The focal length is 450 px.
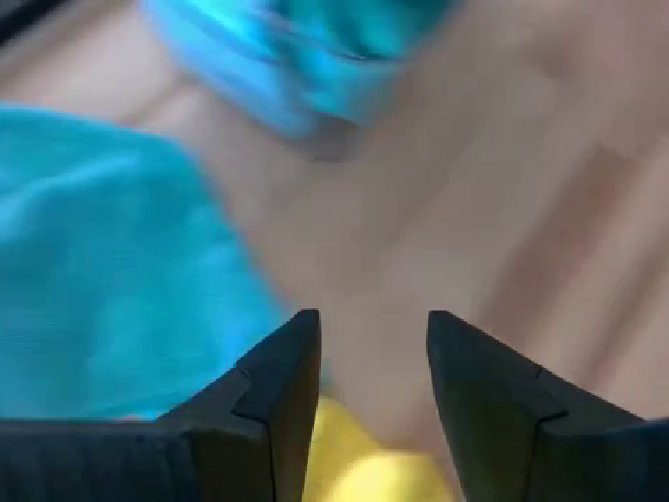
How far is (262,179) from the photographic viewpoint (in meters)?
0.27

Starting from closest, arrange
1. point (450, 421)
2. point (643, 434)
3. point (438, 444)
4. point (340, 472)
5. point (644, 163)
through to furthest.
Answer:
point (643, 434) → point (450, 421) → point (340, 472) → point (438, 444) → point (644, 163)

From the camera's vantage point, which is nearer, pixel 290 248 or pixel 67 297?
pixel 67 297

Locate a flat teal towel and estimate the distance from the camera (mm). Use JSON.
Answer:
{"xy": [43, 265], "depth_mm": 222}

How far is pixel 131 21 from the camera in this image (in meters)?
0.29

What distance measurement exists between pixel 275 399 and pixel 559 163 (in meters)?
0.30

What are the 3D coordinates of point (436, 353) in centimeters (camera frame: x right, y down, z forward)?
(2.2, 2.2, 9.6)

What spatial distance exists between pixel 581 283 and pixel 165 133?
0.27m

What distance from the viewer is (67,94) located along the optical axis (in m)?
0.27

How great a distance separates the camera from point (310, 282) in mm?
258

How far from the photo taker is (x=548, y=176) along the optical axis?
299mm

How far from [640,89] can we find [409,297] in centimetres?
24.6

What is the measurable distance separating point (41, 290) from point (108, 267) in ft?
0.10

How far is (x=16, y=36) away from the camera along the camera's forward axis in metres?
0.28

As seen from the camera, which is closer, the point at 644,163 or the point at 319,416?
the point at 319,416

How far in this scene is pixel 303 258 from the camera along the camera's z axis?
0.856 ft

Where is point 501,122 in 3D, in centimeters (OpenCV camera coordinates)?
(11.4, -8.8, 30.7)

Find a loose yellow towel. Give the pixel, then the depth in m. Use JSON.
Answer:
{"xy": [357, 472], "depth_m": 0.213}

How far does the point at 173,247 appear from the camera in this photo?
0.24 metres
